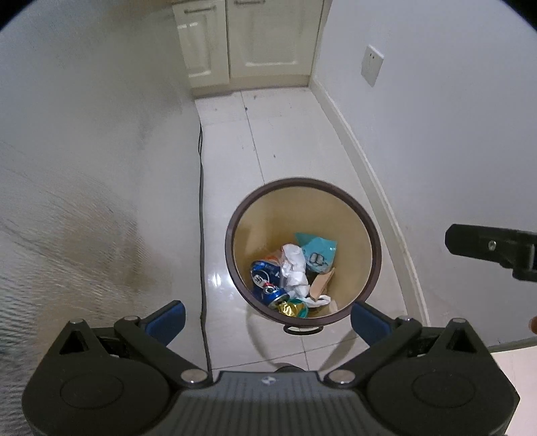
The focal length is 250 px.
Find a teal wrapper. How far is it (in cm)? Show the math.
Location: (319, 253)
Edges: (310, 271), (316, 236)
Apparent span = √((316 − 310)² + (271 − 236)²) = 36 px
True span ≈ 7.7 cm
Depth = focal length × true span / apparent span = 250 × 7.7 / 36 = 53.5 cm
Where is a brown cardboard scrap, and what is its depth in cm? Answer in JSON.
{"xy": [322, 283], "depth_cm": 52.3}
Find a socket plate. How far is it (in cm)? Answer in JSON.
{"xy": [372, 65], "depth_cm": 51.9}
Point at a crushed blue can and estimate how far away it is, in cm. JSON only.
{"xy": [267, 280], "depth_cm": 53.0}
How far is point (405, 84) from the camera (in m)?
0.434
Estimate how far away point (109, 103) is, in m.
0.200
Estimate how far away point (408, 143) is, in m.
0.498
